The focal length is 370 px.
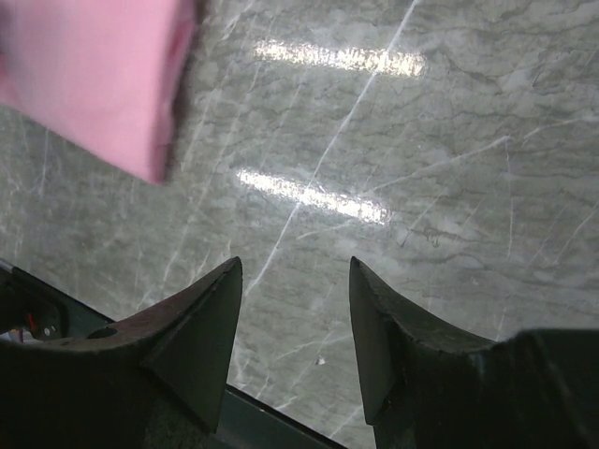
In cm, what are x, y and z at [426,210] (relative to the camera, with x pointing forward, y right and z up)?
(22.8, 7.4, 0.7)

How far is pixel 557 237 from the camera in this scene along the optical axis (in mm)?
199

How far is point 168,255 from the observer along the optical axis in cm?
34.6

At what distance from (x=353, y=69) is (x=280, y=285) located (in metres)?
0.167

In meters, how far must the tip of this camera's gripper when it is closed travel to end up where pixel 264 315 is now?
0.174

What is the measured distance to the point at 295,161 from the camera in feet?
0.857

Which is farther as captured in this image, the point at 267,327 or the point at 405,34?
the point at 267,327

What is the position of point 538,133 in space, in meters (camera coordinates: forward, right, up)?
(0.192, 0.122, 0.047)

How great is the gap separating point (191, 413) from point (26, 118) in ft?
1.467

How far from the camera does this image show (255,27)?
0.250 m

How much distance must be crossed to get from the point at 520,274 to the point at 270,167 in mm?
177

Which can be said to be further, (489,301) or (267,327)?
(267,327)

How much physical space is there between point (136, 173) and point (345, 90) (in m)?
0.201

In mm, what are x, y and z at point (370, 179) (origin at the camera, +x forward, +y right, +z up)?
(239, 41, 28)

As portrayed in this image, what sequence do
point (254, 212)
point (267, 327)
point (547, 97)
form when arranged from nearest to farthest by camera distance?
point (547, 97), point (254, 212), point (267, 327)

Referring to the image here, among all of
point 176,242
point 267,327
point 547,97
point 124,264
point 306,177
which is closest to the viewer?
point 547,97

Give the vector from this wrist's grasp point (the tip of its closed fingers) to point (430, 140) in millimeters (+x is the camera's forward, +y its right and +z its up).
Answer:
(68, 79, 67)

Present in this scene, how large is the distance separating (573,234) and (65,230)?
475mm

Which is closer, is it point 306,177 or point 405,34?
point 405,34

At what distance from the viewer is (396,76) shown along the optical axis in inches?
8.54

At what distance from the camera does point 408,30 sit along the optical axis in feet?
0.682

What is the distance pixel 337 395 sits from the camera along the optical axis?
29.5 cm

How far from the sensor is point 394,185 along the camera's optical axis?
0.765 feet

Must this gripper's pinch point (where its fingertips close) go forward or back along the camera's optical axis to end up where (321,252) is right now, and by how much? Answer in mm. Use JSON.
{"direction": "forward", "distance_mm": 120}

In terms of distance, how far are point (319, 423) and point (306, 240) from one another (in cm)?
16.3

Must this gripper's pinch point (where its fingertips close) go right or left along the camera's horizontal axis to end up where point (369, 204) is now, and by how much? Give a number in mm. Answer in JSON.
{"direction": "right", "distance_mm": 47}

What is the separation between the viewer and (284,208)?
274mm
